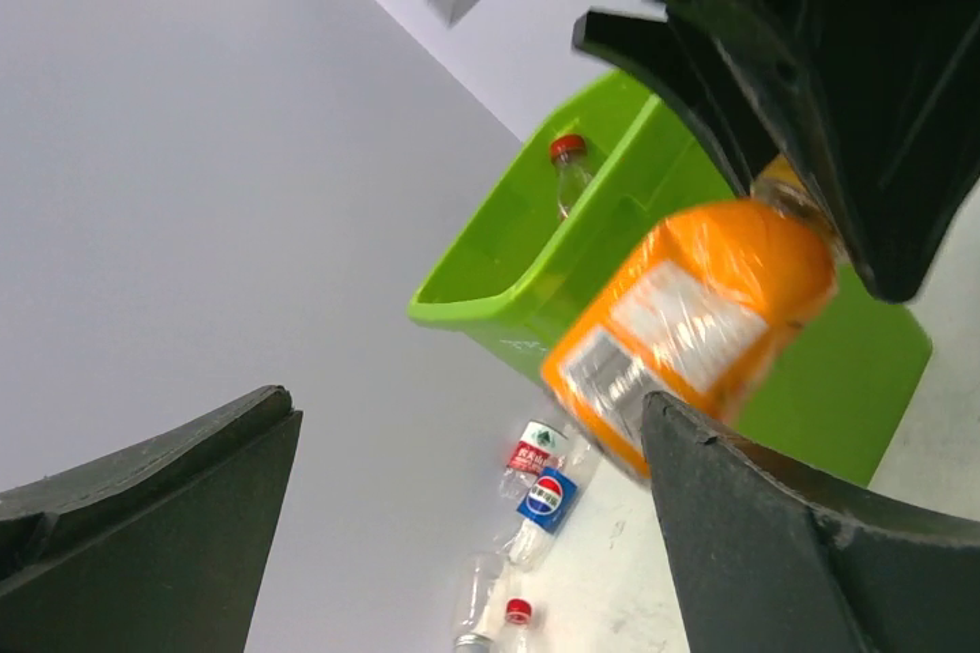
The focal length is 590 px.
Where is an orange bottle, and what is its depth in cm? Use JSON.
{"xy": [711, 298], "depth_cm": 17.2}
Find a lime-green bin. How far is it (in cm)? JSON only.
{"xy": [830, 418], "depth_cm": 49.4}
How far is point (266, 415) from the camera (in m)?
0.129
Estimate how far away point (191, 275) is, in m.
0.740
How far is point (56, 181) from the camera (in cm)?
68.6
